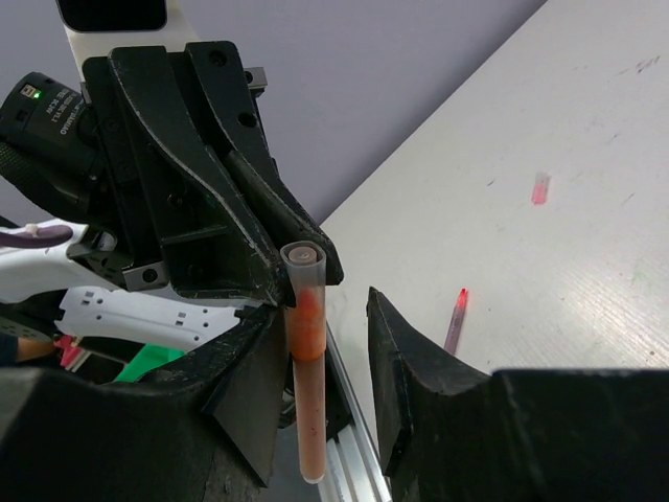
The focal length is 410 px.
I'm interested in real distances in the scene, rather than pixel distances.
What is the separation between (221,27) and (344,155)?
279 millimetres

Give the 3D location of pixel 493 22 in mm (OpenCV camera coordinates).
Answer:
(253, -378, 680)

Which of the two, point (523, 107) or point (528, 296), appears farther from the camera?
point (523, 107)

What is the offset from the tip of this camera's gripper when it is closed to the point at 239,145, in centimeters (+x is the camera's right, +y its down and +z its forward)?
(-3.2, -5.6, 0.1)

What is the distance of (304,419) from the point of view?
15.1cm

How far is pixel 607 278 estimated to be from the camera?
39.2cm

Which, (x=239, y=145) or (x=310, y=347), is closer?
(x=310, y=347)

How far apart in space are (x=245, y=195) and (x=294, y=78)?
55.6 centimetres

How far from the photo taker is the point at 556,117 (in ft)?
1.729

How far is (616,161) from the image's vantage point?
1.458ft

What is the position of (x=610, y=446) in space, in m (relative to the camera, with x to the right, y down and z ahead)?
(0.020, 0.015, 0.031)

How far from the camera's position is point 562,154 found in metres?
0.494

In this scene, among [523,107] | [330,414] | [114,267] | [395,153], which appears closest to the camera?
[114,267]

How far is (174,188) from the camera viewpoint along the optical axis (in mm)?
166

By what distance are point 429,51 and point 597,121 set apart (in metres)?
0.305

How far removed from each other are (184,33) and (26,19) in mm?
499

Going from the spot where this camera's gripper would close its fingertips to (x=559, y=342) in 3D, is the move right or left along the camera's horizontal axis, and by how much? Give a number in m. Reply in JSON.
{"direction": "right", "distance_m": 0.215}

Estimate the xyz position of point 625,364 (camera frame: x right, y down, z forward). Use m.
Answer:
(0.243, 0.099, 0.349)

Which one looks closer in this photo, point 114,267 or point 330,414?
point 114,267

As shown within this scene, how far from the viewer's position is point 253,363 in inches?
3.69

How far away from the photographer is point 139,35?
0.591 feet

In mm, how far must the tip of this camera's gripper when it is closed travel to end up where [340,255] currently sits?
539

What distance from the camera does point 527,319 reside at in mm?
426

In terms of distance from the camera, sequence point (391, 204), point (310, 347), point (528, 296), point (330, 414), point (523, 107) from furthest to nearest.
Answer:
point (391, 204)
point (523, 107)
point (330, 414)
point (528, 296)
point (310, 347)

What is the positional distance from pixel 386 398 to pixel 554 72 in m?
0.622

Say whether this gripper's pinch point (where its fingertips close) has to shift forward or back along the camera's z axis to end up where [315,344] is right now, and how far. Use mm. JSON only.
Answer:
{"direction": "back", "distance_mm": 20}

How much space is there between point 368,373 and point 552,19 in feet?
1.961
